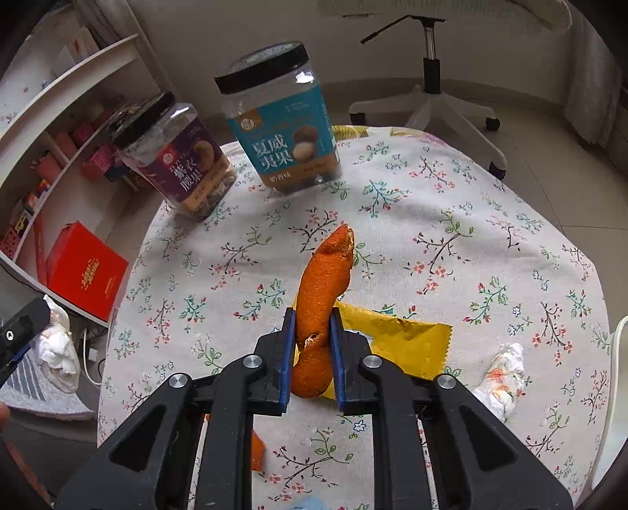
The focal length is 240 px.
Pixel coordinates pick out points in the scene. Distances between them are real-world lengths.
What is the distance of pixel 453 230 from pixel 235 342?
22.3 cm

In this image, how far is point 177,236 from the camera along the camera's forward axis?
0.292m

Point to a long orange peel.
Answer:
(323, 282)

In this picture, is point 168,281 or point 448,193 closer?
point 448,193

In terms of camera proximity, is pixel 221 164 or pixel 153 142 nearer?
pixel 153 142

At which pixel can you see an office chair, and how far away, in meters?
(431, 93), 0.530 meters

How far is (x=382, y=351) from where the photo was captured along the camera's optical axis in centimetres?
16.1

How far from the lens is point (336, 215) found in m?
0.241

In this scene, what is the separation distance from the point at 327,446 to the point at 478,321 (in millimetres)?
152

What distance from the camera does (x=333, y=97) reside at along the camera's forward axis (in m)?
0.926

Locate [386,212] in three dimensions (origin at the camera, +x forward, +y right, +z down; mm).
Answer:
(224, 69, -43)

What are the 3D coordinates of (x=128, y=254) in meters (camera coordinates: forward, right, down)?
(0.772, -0.752, -0.009)

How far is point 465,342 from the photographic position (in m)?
0.152

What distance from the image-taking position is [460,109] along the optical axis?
0.556m

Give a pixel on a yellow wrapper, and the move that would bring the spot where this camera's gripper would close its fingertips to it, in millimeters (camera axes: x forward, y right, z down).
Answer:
(400, 341), offset (28, 60, 24)

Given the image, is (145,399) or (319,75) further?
(319,75)

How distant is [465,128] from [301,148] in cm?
57.3

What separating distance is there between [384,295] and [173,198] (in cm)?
26.3

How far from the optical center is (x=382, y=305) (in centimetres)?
18.8

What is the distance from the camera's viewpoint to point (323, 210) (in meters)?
0.247
